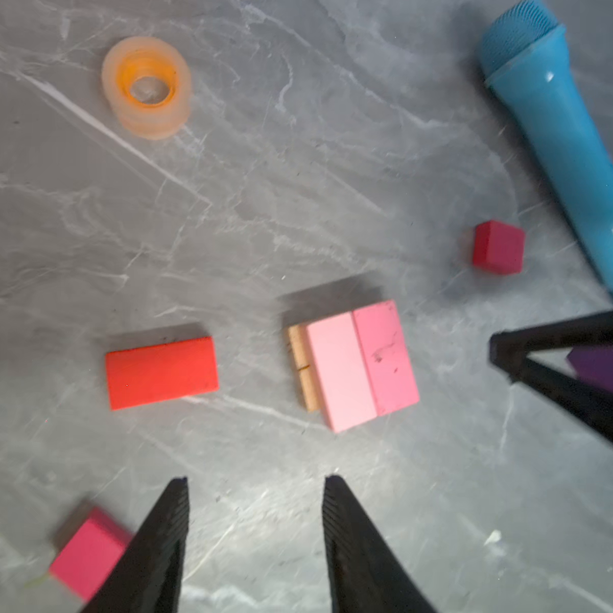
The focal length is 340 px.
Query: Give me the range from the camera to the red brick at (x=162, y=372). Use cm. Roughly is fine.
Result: Its depth is about 19 cm.
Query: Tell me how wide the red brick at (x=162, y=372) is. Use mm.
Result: Close to 30 mm.
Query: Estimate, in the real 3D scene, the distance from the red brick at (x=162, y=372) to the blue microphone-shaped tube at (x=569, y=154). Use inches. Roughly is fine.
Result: About 13 in apart.
